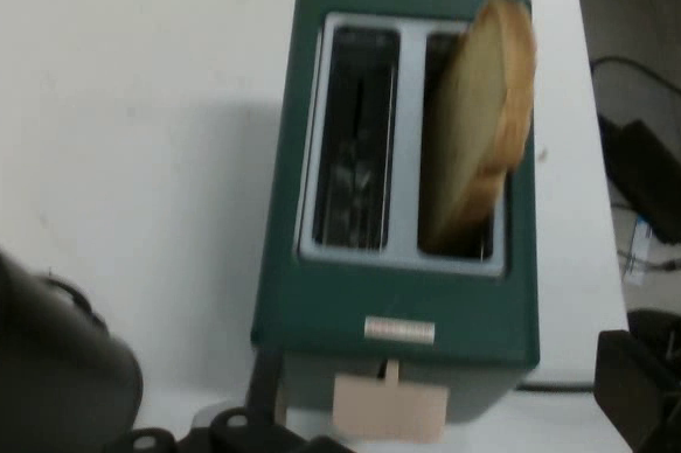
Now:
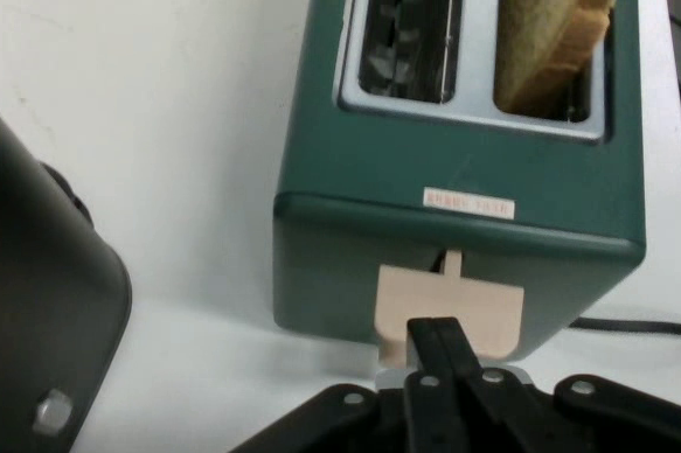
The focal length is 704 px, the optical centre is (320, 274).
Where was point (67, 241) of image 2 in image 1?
[90, 356]
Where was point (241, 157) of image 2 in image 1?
[231, 252]
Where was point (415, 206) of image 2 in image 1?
[358, 338]
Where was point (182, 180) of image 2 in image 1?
[182, 275]
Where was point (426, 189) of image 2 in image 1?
[367, 320]
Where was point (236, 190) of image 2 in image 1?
[228, 282]
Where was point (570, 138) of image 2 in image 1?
[477, 277]
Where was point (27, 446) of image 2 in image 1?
out of view
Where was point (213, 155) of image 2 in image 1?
[207, 252]
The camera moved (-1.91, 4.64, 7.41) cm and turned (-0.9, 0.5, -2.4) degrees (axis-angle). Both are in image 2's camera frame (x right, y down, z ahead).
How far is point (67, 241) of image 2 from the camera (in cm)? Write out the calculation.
In image 1: (90, 356)
Lens distortion: small
Corrected for the turn = (90, 356) rotated by (0.9, -0.5, 2.4) degrees = (81, 335)
Shift in y = 335 - 241 = 94 px
Pixels from centre = 335 - 274 = 61 px
Depth = (focal length × move down - pixels from centre × move ahead) / shift = (704 × 4.64 - 61 × 7.41) / 94 = (3266.56 - 452.01) / 94 = 2814.55 / 94 = 29.9 cm
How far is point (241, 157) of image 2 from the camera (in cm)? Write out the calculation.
In image 1: (231, 252)
Lens distortion: small
Corrected for the turn = (231, 252) rotated by (0.9, -0.5, 2.4) degrees = (226, 237)
Shift in y = 237 - 157 = 80 px
Pixels from centre = 237 - 274 = -37 px
Depth = (focal length × move down - pixels from centre × move ahead) / shift = (704 × 4.64 - (-37) × 7.41) / 80 = (3266.56 - (-274.17)) / 80 = 3540.73 / 80 = 44.3 cm
